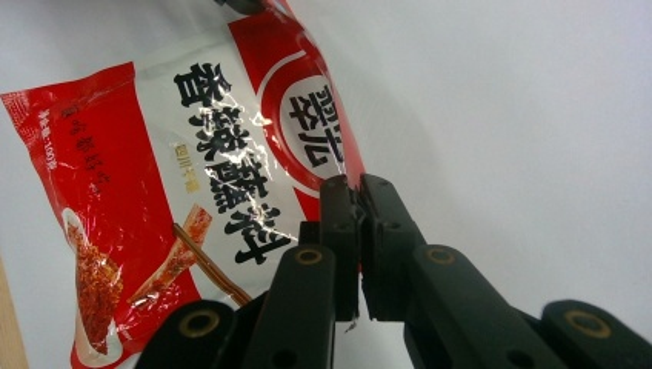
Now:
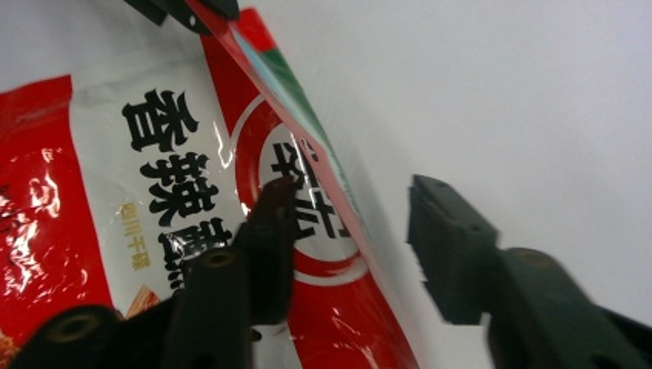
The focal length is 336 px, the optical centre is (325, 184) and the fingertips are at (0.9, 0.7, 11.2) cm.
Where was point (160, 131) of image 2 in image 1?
[203, 92]
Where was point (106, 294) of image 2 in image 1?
[167, 210]
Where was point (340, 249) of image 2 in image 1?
[348, 171]
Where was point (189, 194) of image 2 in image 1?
[227, 137]
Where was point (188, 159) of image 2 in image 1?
[225, 111]
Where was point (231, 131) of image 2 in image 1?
[257, 89]
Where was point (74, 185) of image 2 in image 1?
[140, 135]
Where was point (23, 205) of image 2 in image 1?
[103, 151]
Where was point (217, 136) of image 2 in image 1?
[246, 93]
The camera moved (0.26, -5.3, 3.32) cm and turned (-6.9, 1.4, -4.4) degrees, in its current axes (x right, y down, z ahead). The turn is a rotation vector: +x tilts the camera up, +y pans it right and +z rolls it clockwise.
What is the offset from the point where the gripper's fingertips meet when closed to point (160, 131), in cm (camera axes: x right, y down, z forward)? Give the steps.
Match in image 1: (203, 92)
Lens distortion: small
With the camera's turn undone = (203, 92) rotated by (6.9, -1.4, 4.4) degrees = (197, 36)
Parallax in y = 36 - 131 = -95 px
Pixels from centre = 36 - 184 = -148 px
Depth = (focal length * move down - pixels from centre * move ahead) / parallax = (336 * (-5.3) - (-148) * 3.32) / (-95) = (-1780.8 - (-491.36)) / (-95) = -1289.44 / (-95) = 13.6 cm
Right of the camera = (x - centre x) * depth / focal length = (160 - 325) * 13.6 / 336 = -6.7 cm
Down from the camera = (y - centre y) * depth / focal length = (131 - 184) * 13.6 / 336 = -2.1 cm
Offset = (right, down, depth) - fingertips = (-6.7, -2.1, 13.6) - (0.9, 0.7, 11.2) = (-7.6, -2.8, 2.4) cm
Between the fingers? no
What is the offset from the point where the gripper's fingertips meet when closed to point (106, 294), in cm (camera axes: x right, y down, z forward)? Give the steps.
Match in image 1: (167, 210)
Lens distortion: small
With the camera's turn undone = (167, 210) rotated by (6.9, -1.4, 4.4) degrees = (157, 157)
Parallax in y = 157 - 294 = -137 px
Pixels from centre = 157 - 184 = -27 px
Depth = (focal length * move down - pixels from centre * move ahead) / parallax = (336 * (-5.3) - (-27) * 3.32) / (-137) = (-1780.8 - (-89.64)) / (-137) = -1691.16 / (-137) = 12.3 cm
Right of the camera = (x - centre x) * depth / focal length = (106 - 325) * 12.3 / 336 = -8.0 cm
Down from the camera = (y - centre y) * depth / focal length = (294 - 184) * 12.3 / 336 = 4.0 cm
Offset = (right, down, depth) - fingertips = (-8.0, 4.0, 12.3) - (0.9, 0.7, 11.2) = (-8.9, 3.3, 1.1) cm
Between the fingers? no
